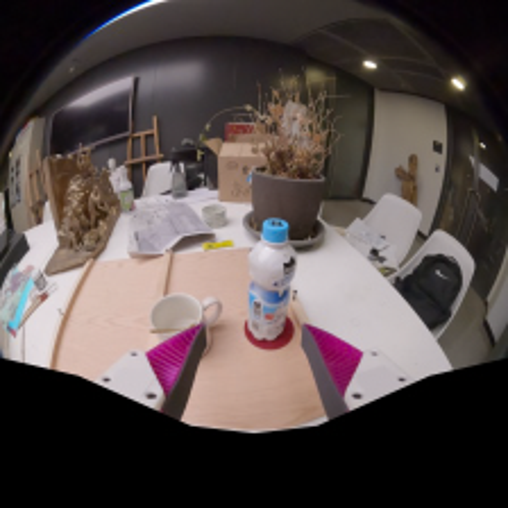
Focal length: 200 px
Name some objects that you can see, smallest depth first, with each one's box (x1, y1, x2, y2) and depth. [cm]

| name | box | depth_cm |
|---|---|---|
| plastic bottle | [247, 218, 297, 340] | 24.2 |
| wooden board | [54, 249, 324, 431] | 25.2 |
| white mug | [150, 293, 222, 342] | 31.5 |
| red round coaster | [245, 318, 295, 349] | 34.2 |
| gray plant pot | [252, 172, 324, 240] | 51.3 |
| plastic bottle | [118, 166, 134, 211] | 69.3 |
| cardboard box | [206, 138, 265, 202] | 78.5 |
| plastic bottle | [172, 163, 188, 200] | 89.5 |
| white chair | [363, 193, 422, 263] | 108.8 |
| white chair | [143, 161, 172, 197] | 157.4 |
| wooden easel | [125, 116, 163, 181] | 190.7 |

